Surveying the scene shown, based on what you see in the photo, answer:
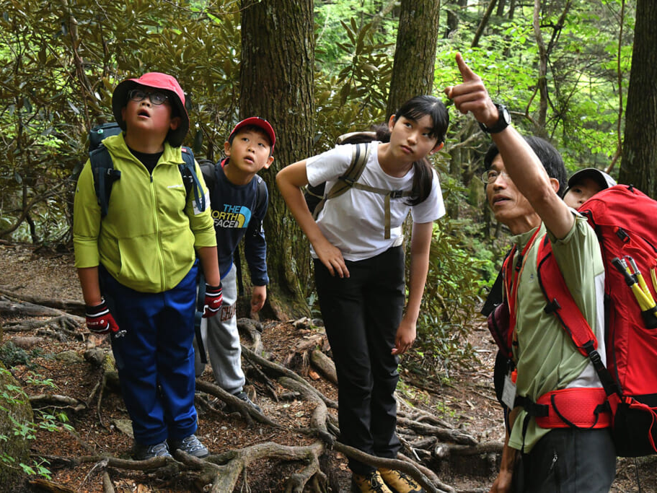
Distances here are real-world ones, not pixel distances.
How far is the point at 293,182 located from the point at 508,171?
1.47 metres

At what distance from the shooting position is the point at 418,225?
10.4 ft

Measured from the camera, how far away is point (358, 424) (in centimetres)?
316

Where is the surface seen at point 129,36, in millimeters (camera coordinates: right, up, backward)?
(-2055, 2166, -5996)

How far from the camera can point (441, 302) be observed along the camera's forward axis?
6.89m

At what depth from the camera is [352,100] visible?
7036 mm

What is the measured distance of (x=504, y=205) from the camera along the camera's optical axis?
6.94 feet

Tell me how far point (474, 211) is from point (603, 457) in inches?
644

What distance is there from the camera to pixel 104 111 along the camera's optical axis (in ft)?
20.4

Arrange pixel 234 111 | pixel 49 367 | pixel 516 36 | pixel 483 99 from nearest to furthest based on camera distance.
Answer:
pixel 483 99 < pixel 49 367 < pixel 234 111 < pixel 516 36

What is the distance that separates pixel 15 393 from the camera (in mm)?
3114

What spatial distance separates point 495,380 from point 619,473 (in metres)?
3.64

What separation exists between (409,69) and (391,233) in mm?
3301

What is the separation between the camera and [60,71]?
6588mm

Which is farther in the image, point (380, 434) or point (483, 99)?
point (380, 434)

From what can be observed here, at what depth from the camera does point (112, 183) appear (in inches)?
112

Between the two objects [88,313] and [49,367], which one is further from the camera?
[49,367]

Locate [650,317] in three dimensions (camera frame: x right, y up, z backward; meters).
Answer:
(0.97, -0.21, -1.75)

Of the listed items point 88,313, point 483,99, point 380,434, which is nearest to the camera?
point 483,99

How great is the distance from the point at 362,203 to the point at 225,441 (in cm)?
181

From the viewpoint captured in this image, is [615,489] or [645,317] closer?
[645,317]

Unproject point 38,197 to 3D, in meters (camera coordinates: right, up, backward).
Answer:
(-3.53, 0.60, -7.06)

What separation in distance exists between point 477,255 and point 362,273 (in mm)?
11780
